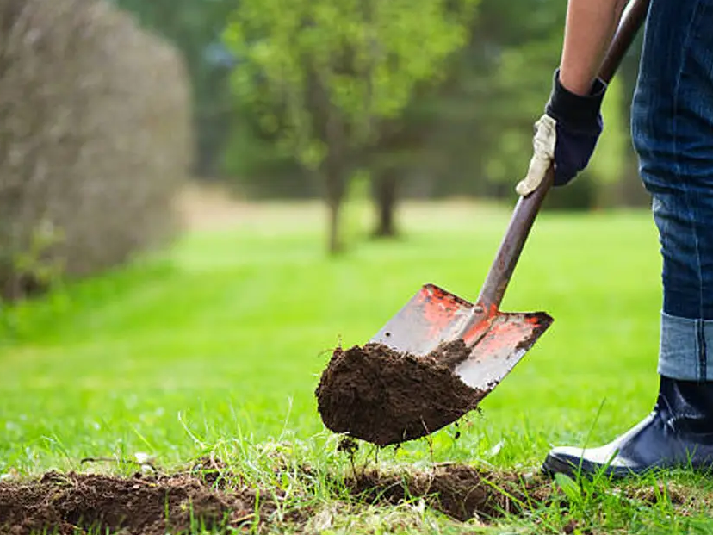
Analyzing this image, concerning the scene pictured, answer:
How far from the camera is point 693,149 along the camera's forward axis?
2.31 metres

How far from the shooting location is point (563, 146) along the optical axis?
2664mm

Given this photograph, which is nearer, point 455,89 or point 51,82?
point 51,82

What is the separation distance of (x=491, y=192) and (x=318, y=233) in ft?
63.0

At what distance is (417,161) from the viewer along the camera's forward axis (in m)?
27.1

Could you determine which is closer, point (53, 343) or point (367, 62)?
point (53, 343)

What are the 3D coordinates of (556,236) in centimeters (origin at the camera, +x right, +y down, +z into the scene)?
(532, -82, 2420)

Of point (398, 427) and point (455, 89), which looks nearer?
point (398, 427)

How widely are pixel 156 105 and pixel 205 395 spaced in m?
12.0

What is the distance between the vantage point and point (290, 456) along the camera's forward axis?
244 cm

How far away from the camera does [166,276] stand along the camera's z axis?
631 inches

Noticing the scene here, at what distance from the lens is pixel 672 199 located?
7.71 feet

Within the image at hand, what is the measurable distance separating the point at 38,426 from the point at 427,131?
2439 cm

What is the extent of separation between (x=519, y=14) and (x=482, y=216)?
9.44m

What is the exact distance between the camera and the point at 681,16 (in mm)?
2268

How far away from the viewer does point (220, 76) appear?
45198 millimetres

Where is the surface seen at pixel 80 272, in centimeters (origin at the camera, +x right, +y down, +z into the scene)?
(-401, 8, 1313)

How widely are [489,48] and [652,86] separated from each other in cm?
2894

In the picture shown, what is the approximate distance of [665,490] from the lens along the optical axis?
2.16 metres

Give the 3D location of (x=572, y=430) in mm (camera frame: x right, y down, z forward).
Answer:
(788, 595, 3321)

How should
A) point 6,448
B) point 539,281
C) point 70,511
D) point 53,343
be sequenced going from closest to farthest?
1. point 70,511
2. point 6,448
3. point 53,343
4. point 539,281

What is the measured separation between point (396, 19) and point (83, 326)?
1206 cm

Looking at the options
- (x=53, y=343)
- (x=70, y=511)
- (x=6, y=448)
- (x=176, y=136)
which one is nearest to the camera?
(x=70, y=511)
